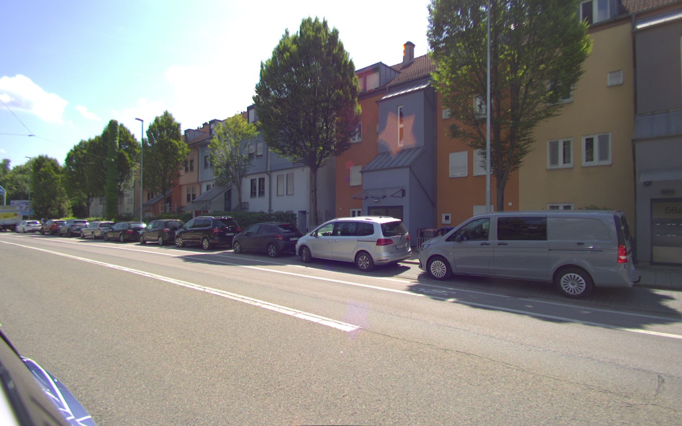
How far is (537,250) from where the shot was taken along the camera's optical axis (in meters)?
8.22

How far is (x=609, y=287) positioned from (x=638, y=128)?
9.32 metres

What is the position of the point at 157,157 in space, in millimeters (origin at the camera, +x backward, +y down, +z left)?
(-31045, -4660, 15629)

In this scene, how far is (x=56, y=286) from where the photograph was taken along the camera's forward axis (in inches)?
297

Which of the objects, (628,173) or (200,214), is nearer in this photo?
(628,173)

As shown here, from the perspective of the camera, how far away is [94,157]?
37.6 metres

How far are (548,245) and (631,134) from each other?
909cm

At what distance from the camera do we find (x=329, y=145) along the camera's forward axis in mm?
18895

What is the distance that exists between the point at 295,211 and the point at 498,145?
49.1ft

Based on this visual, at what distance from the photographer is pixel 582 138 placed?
47.7 feet

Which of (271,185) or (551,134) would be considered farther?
(271,185)

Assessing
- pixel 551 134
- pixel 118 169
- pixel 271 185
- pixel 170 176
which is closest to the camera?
pixel 551 134

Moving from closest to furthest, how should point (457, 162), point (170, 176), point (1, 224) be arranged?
point (457, 162), point (170, 176), point (1, 224)

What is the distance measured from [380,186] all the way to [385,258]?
298 inches

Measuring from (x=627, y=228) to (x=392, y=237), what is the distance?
583 centimetres

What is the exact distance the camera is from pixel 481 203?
1721cm

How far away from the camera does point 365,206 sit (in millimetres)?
18779

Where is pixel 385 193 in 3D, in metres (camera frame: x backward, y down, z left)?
(-17.85, -0.89, -2.51)

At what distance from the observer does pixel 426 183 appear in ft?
60.3

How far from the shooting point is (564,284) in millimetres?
7927

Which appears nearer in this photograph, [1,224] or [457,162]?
[457,162]

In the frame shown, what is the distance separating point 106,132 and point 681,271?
1860 inches

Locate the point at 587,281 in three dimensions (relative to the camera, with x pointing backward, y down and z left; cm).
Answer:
(-764, 147, -543)
